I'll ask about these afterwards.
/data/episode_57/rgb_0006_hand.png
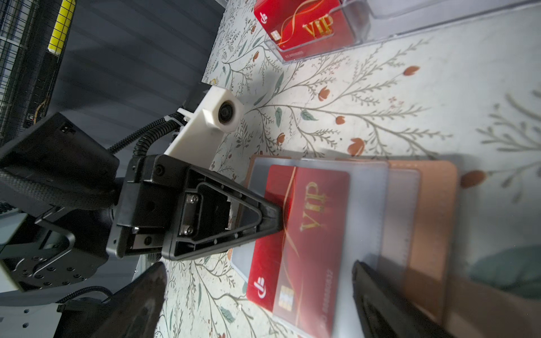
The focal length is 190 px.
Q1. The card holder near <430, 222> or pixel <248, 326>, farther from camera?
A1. pixel <248, 326>

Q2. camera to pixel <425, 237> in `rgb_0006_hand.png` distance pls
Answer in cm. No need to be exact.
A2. ~8 centimeters

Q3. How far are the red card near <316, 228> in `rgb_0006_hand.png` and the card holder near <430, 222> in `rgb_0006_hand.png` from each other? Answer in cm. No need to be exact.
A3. ~5 centimeters

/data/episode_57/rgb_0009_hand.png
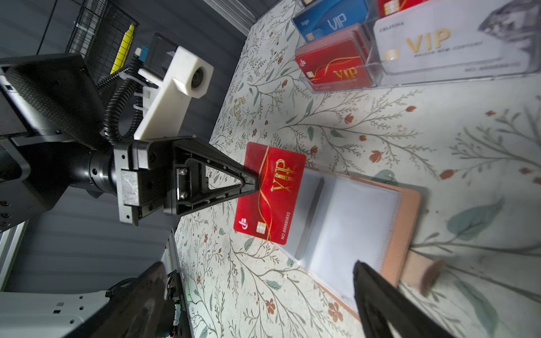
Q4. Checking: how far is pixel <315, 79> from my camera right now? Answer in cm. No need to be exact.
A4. ~25 centimeters

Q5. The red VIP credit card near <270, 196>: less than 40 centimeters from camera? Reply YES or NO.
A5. YES

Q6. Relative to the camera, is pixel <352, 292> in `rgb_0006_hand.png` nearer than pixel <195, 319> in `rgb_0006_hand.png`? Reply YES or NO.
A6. YES

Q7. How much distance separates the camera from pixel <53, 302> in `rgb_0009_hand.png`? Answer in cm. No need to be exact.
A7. ~30 centimeters

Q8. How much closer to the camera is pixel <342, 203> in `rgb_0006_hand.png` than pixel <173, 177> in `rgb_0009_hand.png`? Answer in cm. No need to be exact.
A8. 6 centimeters

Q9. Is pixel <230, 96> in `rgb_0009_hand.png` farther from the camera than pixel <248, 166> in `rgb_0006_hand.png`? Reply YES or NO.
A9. YES

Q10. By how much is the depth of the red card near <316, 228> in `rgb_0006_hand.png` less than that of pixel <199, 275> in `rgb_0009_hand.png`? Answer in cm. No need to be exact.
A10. 29 centimeters

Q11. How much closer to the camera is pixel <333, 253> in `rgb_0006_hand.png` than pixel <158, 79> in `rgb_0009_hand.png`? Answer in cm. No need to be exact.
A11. 6 centimeters

